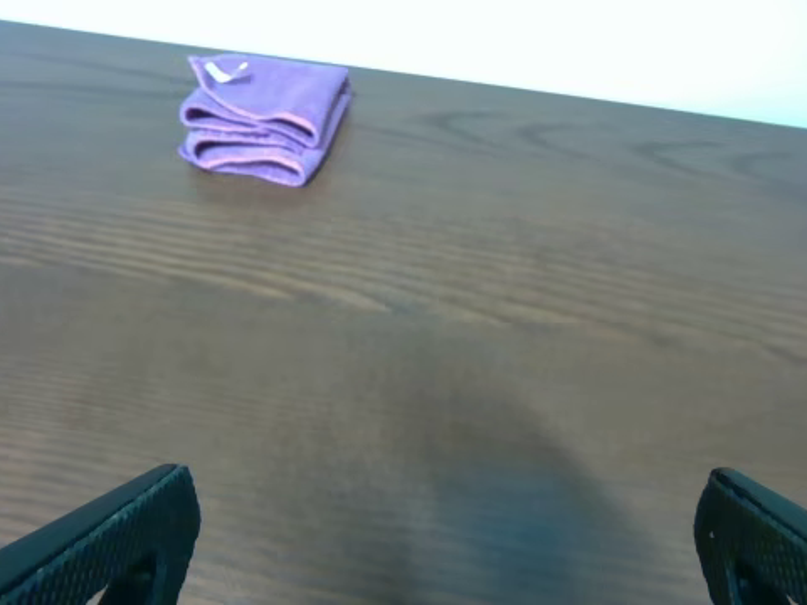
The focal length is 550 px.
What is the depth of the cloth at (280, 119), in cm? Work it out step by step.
Physical span ≈ 11.9 cm
Edge pixels: (182, 102), (336, 130)
Apparent span = √((336 − 182)² + (130 − 102)²) = 157 px
Depth = focal length × physical span ÷ apparent span = 550 × 11.9 ÷ 157 = 41.7 cm
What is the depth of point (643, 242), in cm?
41.6
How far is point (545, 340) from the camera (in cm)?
33.6
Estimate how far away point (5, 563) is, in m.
0.060
